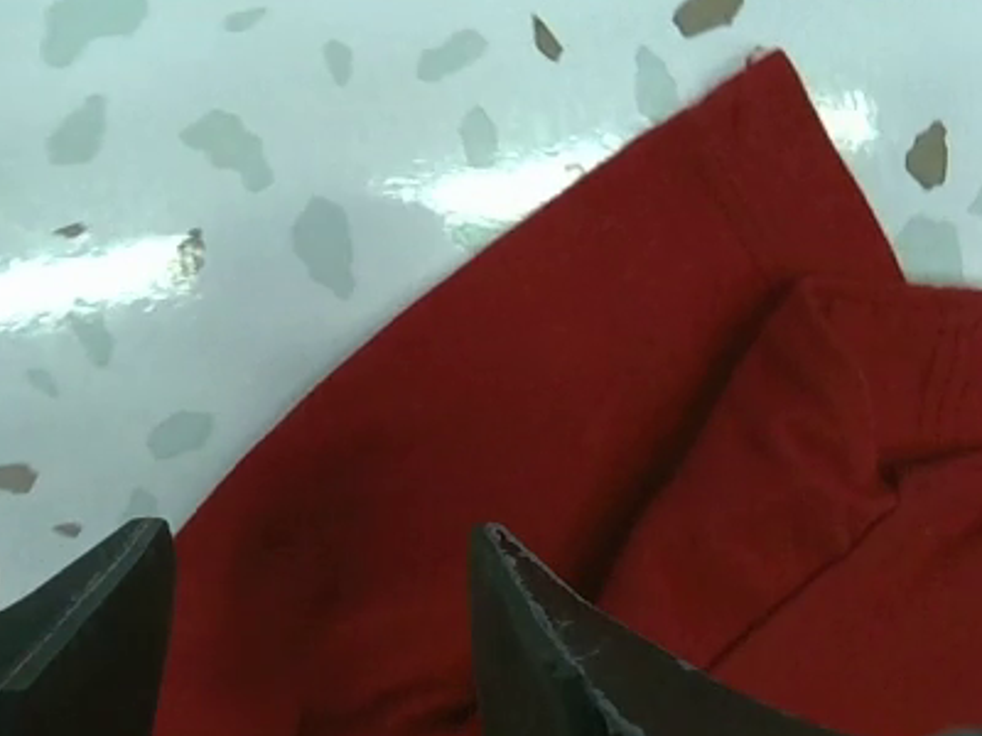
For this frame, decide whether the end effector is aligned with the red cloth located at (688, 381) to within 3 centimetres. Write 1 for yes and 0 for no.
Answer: 0
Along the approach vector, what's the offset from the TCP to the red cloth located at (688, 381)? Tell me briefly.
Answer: Close to 4.5 centimetres.
